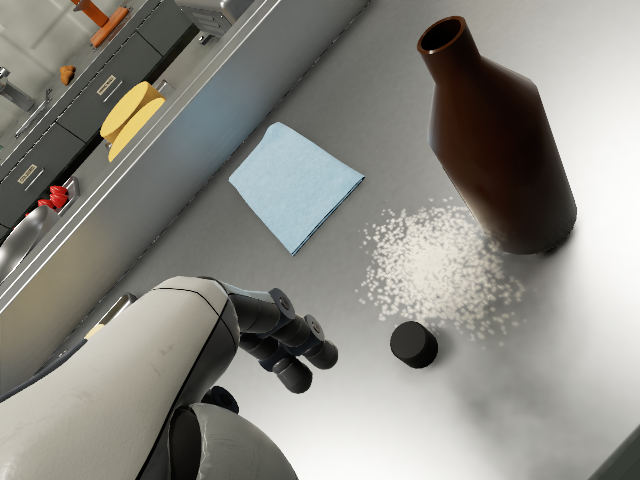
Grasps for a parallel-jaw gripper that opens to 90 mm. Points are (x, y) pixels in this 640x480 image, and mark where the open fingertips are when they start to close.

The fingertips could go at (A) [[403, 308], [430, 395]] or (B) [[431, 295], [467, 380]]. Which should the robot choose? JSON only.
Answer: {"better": "A", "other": "slips"}

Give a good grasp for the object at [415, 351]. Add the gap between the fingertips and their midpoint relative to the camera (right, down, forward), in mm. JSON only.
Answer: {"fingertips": [[394, 377], [441, 318]], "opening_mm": 48, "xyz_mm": [63, 70, 278]}

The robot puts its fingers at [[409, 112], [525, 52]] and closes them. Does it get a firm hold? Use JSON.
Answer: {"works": true}

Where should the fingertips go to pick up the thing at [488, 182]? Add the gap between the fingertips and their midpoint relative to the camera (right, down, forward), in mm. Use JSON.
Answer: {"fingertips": [[411, 125], [531, 54]], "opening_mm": 59, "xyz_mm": [69, -69, 201]}

